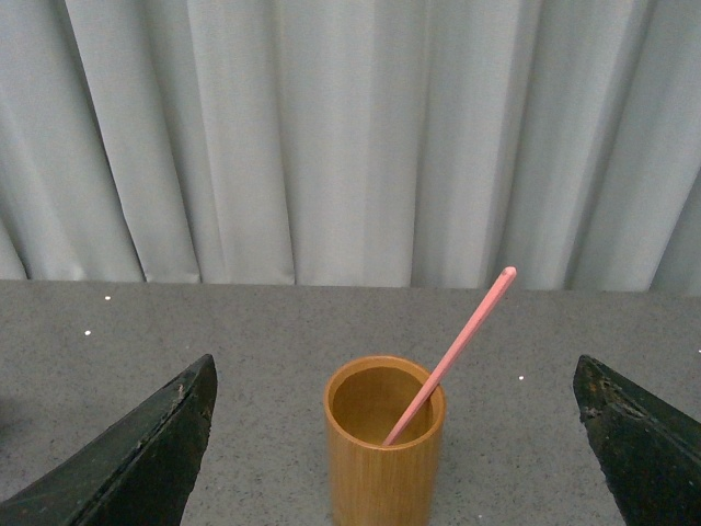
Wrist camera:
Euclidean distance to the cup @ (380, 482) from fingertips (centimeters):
21
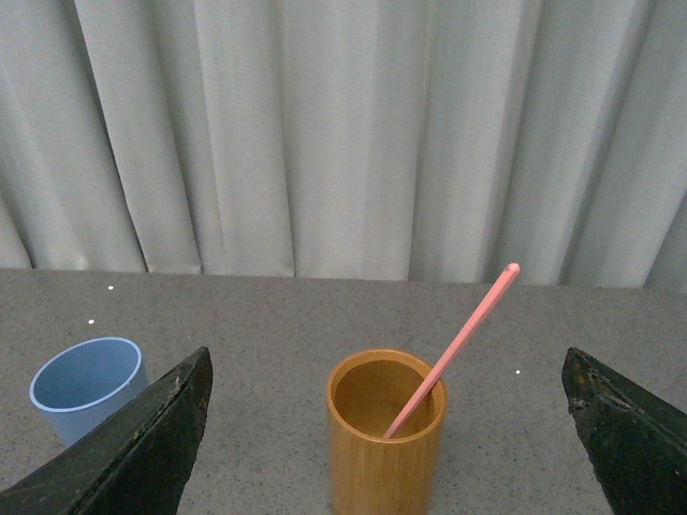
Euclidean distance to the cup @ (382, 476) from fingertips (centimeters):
21
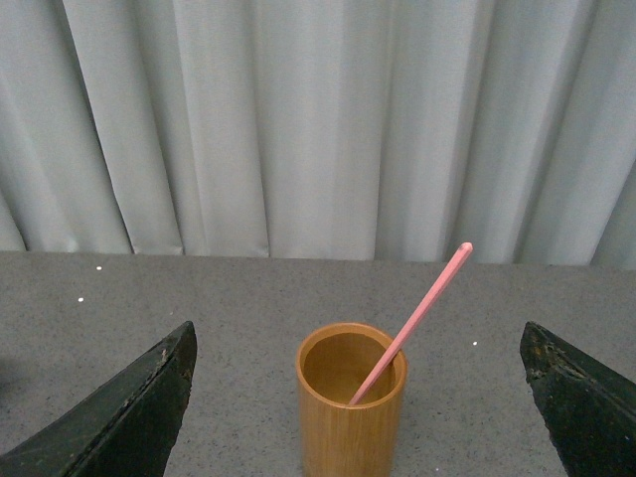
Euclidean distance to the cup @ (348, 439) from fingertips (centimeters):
21
